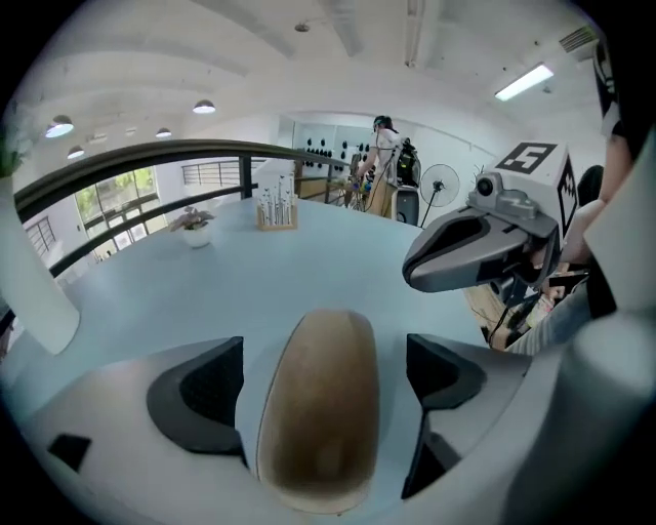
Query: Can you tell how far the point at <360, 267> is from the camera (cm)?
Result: 30.2 cm
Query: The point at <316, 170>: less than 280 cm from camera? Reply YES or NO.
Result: NO
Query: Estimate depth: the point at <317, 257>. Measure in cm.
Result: 30.8 cm
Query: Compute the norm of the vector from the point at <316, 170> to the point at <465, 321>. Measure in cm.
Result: 525.8 cm
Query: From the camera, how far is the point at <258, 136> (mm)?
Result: 3418 mm
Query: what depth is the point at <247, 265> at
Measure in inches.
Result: 10.1 in
